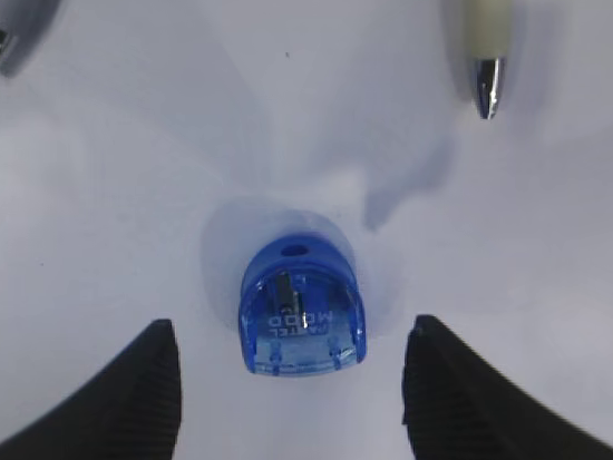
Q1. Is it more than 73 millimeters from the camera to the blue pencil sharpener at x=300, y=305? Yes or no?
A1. Yes.

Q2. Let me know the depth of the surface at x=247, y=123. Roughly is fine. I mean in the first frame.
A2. 150 millimeters.

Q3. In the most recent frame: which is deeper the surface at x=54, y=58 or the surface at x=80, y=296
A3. The surface at x=80, y=296.

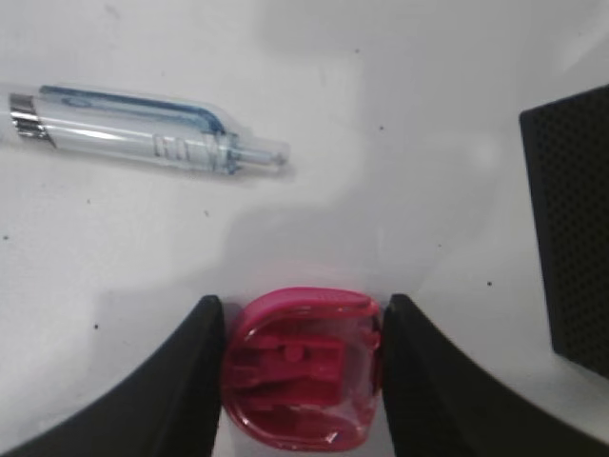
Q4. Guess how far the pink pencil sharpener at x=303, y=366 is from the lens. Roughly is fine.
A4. 113 millimeters.

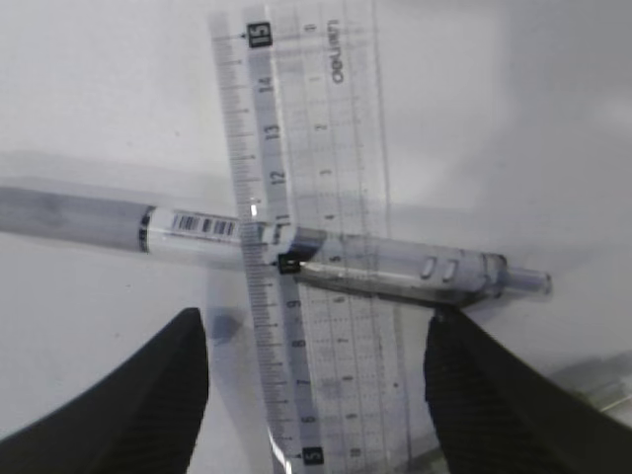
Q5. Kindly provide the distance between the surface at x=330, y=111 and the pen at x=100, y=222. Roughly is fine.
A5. 60 millimeters.

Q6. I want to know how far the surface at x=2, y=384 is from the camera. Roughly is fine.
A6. 136 millimeters.

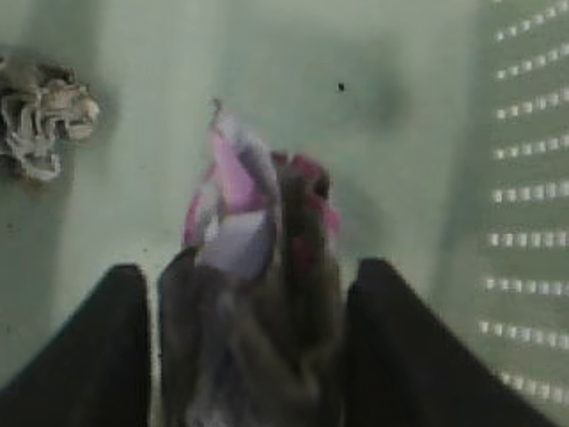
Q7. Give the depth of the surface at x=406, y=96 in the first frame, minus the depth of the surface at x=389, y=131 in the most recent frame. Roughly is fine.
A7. -76 millimeters.

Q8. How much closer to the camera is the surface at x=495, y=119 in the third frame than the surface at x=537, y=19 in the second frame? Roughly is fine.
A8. 20 millimeters.

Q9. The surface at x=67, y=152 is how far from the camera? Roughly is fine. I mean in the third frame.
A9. 121 millimeters.

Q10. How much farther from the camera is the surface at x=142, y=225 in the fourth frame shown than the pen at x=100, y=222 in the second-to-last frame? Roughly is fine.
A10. 101 millimeters.

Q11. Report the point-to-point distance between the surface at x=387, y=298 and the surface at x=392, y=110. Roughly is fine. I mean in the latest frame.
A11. 126 millimeters.

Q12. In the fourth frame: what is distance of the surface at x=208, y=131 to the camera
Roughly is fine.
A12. 222 millimeters.

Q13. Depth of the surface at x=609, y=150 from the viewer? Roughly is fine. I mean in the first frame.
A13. 157 millimeters.

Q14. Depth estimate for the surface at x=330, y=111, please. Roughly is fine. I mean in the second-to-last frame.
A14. 115 millimeters.

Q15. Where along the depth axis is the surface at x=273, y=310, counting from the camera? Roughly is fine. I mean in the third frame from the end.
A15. 114 millimeters.

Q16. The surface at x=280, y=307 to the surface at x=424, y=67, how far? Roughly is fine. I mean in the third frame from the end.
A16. 76 millimeters.

